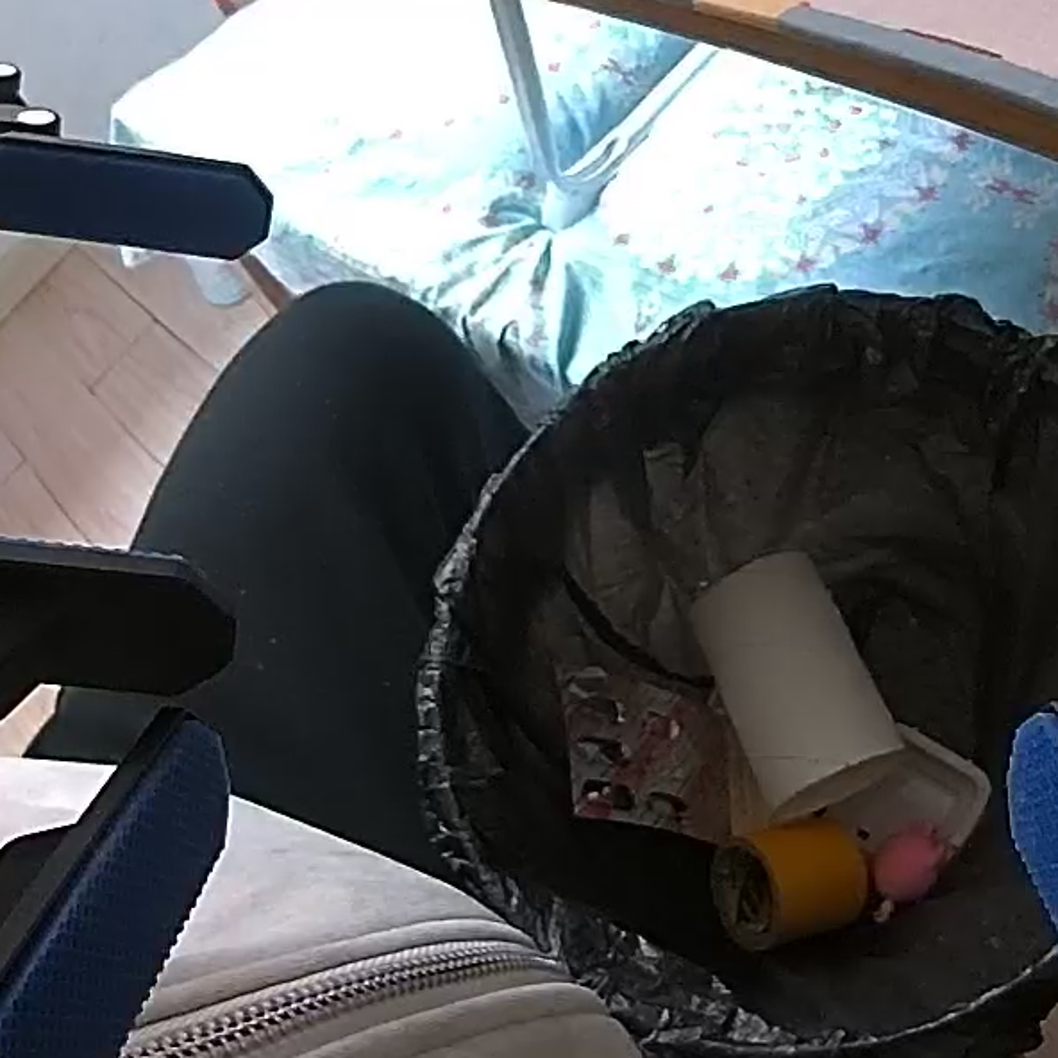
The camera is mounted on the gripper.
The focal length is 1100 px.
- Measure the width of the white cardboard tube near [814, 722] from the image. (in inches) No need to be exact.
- approx. 2 inches
